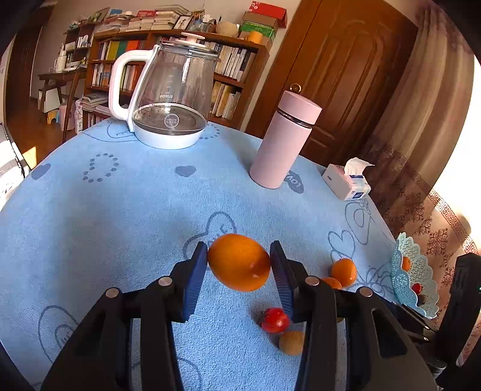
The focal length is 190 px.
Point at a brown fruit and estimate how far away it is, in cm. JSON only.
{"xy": [291, 342], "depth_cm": 12.2}
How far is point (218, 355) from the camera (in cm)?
11.3
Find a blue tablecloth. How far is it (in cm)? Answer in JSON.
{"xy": [120, 210], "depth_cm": 17.7}
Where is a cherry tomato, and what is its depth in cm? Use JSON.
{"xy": [275, 320], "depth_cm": 13.5}
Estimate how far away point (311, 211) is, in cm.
31.2
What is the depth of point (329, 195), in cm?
38.7
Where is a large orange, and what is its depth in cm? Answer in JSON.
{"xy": [239, 262], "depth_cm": 10.6}
